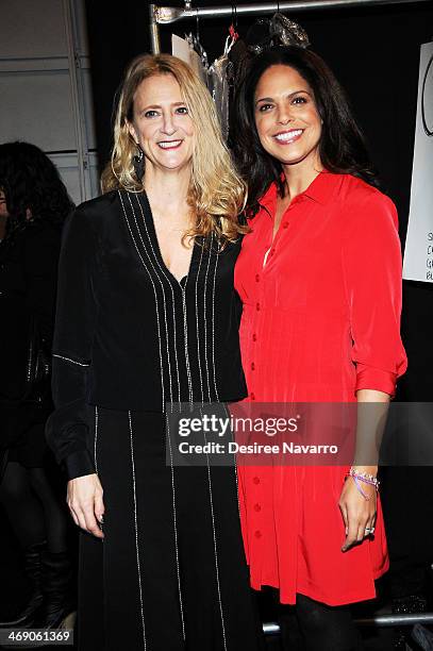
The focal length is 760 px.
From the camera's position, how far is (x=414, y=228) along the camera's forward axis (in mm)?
2373

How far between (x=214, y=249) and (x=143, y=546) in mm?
720

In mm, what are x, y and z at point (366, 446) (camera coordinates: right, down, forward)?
(339, 273, 1708)

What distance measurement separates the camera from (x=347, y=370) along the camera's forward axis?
1.78 metres

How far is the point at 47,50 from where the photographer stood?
4016 millimetres

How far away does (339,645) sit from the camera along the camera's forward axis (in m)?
1.76

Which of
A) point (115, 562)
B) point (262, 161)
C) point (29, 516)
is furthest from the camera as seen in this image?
point (29, 516)

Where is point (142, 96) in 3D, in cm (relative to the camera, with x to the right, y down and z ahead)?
(-18, -56, 184)

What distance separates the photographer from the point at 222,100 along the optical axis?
2188mm

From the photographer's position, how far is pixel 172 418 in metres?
1.72

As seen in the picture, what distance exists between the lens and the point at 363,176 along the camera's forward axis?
6.04ft

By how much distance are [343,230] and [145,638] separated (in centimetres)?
104

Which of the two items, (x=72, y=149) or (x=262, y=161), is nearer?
(x=262, y=161)

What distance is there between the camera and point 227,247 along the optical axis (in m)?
1.88

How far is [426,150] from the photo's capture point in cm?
234

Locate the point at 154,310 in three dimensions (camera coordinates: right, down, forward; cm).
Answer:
(-14, -4, 173)

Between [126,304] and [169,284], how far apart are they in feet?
0.37

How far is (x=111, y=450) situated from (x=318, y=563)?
1.80 feet

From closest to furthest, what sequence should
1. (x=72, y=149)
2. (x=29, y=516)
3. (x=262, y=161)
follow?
(x=262, y=161)
(x=29, y=516)
(x=72, y=149)

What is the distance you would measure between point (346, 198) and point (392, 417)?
4.21 feet

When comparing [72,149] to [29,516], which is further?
[72,149]

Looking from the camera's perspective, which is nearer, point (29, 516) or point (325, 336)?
point (325, 336)

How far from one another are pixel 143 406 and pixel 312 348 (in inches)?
16.4
